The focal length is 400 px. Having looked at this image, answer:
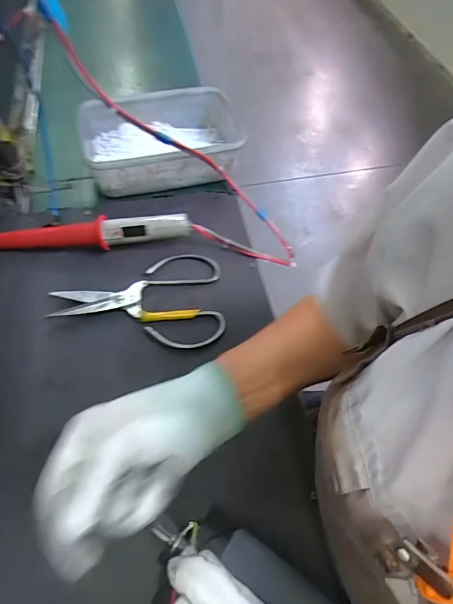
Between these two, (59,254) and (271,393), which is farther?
(59,254)

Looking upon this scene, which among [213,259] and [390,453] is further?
[213,259]

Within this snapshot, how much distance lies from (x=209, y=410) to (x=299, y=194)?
5.049 feet

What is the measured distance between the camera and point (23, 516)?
35.2cm

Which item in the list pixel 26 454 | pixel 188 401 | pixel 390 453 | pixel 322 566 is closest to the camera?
pixel 390 453

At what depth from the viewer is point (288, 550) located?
0.318 metres

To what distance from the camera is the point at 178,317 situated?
0.468m

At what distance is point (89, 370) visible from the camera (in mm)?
433

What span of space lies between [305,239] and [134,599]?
135.2cm

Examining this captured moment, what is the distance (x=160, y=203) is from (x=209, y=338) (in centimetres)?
23.9

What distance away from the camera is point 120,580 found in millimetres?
328

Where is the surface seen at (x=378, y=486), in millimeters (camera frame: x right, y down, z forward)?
(79, 96, 209)

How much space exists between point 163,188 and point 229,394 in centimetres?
38.0

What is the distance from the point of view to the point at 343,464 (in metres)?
0.229

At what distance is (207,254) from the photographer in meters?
0.526

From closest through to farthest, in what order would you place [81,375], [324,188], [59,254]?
[81,375]
[59,254]
[324,188]

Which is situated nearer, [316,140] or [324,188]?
[324,188]

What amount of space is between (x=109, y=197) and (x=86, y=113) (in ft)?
0.509

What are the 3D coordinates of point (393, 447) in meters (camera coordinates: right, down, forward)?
(0.085, 0.074, 0.204)

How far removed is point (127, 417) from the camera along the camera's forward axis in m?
0.266

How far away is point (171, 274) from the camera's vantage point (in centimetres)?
49.8

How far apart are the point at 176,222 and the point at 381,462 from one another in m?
0.379

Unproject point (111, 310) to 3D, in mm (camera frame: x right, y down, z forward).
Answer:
(-134, 9, 467)
